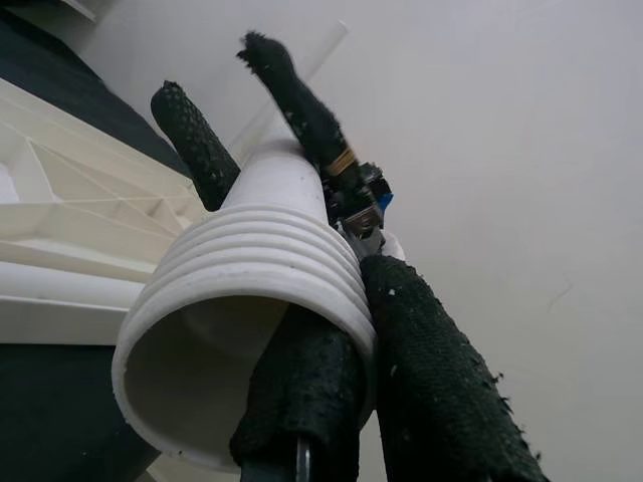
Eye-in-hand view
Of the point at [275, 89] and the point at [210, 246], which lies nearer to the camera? The point at [210, 246], by the look of it.
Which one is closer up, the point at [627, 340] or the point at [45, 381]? That's the point at [45, 381].
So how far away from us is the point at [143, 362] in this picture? The camera is 7.3cm from the point at [143, 362].
